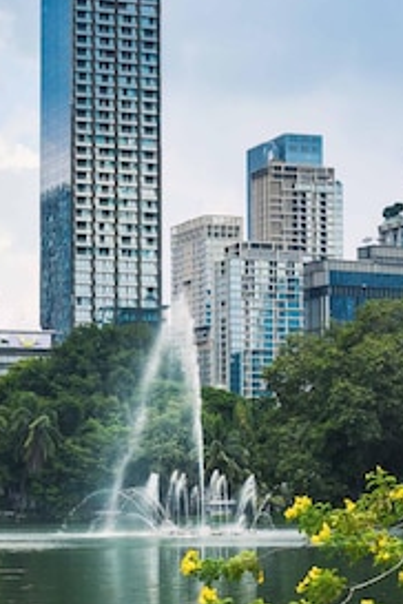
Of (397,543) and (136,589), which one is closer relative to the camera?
(397,543)

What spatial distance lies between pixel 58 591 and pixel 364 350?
829 inches

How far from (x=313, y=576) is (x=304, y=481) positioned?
48400 millimetres

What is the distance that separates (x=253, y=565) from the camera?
9.70 m

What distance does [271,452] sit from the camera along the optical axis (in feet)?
199

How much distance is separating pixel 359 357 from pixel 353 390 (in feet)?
5.45

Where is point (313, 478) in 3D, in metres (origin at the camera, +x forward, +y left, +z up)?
(57.16, -3.73, -5.91)

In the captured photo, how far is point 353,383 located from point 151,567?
35.8 ft

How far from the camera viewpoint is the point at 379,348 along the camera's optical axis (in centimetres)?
5891

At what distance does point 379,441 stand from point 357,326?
6.43m

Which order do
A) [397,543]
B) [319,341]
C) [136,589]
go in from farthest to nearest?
[319,341] > [136,589] > [397,543]

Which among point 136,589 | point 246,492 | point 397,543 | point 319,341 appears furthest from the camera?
point 246,492

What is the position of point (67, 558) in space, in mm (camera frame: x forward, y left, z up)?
(57751, 4509, -8647)

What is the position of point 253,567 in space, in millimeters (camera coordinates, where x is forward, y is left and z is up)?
(9848, -299, -1526)

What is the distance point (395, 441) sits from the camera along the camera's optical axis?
59121 mm

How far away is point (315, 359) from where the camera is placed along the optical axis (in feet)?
200

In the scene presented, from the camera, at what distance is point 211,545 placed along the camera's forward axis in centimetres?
6148

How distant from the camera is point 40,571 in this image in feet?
162

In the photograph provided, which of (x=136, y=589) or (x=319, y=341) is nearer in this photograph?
(x=136, y=589)

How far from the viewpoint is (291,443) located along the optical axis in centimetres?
5914

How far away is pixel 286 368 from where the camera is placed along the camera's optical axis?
204 feet

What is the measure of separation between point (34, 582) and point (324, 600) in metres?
35.8
